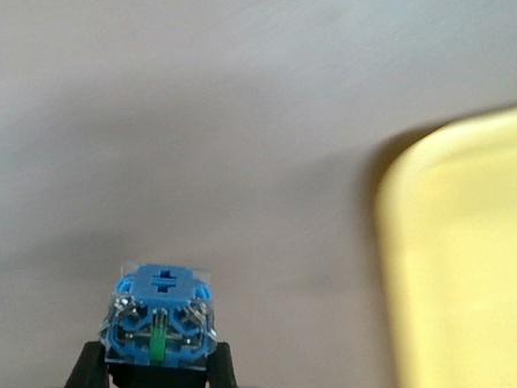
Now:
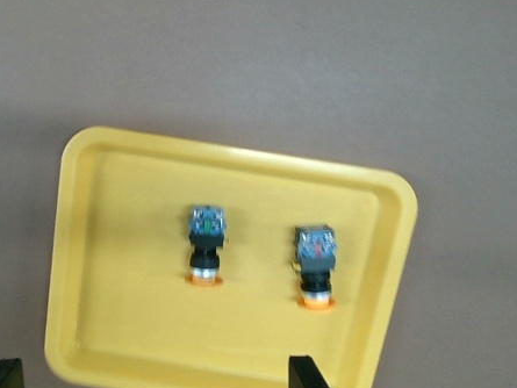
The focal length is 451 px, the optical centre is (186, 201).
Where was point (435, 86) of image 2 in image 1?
out of view
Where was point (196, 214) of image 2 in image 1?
out of view
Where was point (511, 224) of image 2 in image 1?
out of view
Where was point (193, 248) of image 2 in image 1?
out of view
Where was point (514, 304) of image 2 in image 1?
out of view
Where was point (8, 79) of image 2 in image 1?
[223, 113]
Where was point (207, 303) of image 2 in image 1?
out of view
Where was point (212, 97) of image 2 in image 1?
out of view
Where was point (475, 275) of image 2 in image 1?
out of view
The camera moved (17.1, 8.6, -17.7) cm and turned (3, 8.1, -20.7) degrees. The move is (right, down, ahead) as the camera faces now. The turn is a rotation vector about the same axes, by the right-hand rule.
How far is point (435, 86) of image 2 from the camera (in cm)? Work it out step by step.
Same point in image 1: out of view, so can't triangulate
Depth by eye ≈ 41.2 cm
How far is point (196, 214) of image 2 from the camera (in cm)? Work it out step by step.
Same point in image 1: out of view, so can't triangulate
Depth by eye ≈ 42.9 cm
